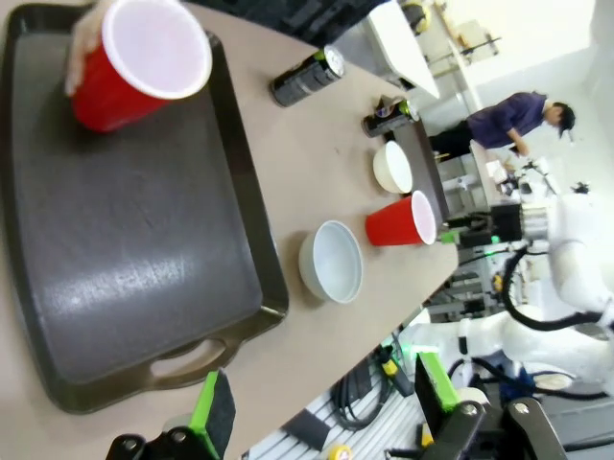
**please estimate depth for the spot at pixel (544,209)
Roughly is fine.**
0.56 m.

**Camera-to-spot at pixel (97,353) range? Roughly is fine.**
0.25 m.

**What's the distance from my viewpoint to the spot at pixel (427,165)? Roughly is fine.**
1.00 m.

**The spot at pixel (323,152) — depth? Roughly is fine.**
0.58 m.

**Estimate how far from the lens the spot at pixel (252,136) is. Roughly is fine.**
0.45 m.

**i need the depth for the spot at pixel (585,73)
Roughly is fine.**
2.58 m.

